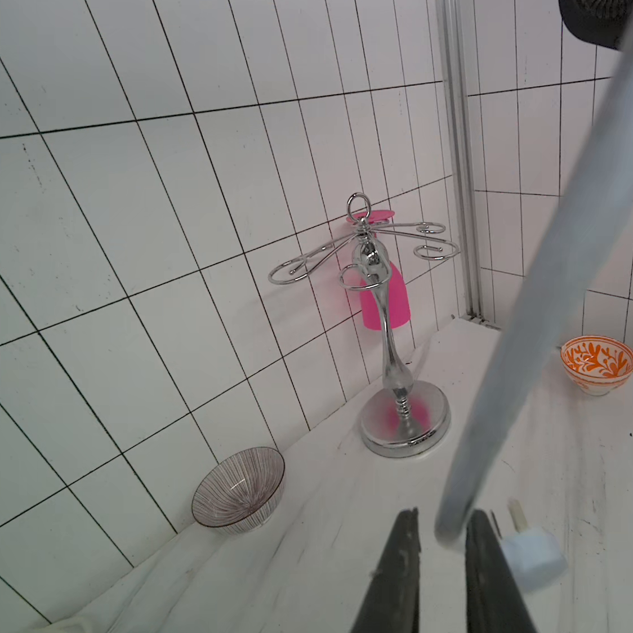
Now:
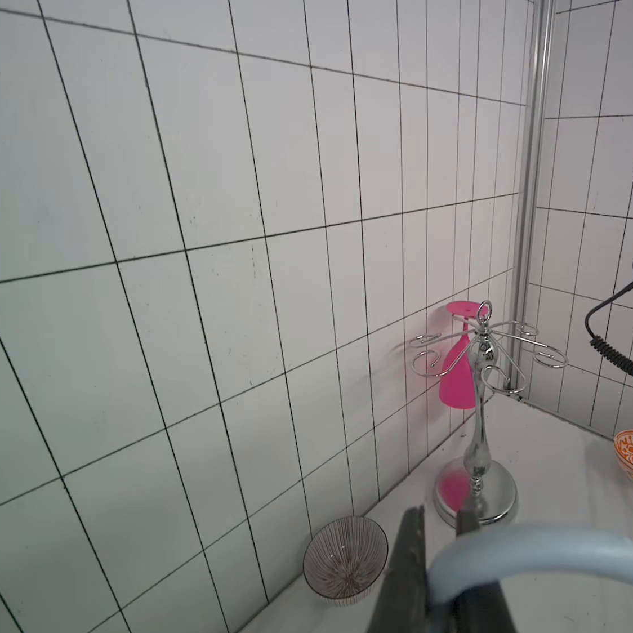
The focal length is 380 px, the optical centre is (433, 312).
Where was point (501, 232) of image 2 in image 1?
[428, 131]
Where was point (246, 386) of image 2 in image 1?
[72, 312]
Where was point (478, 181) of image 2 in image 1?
[375, 65]
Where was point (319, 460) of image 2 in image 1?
[210, 392]
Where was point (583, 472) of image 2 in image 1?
[529, 386]
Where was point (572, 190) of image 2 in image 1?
[499, 64]
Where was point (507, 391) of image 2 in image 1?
[470, 316]
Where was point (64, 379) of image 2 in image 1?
out of view
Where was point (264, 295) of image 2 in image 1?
[66, 207]
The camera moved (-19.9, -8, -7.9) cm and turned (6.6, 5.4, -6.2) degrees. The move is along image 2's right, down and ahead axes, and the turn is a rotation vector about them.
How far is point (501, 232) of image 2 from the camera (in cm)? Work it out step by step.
Same point in image 1: (428, 131)
Lens distortion: small, but non-square pixels can throw off triangulation
Depth by eye ≈ 83.9 cm
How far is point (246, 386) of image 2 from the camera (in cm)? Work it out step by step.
Same point in image 1: (72, 312)
Lens distortion: small
With the camera's turn undone = (72, 312) rotated by (-6.6, -5.4, 6.2) degrees = (-3, 313)
Parallax in x = -3 − 246 = -249 px
Pixels from centre = -3 − 433 = -436 px
Depth = (focal length × move right − pixels from centre × move ahead) ÷ parallax = (380 × (-19.9) − (-436) × (-7.9)) ÷ (-249) = (-7562 − 3444.4) ÷ (-249) = -11006.4 ÷ (-249) = 44.2 cm
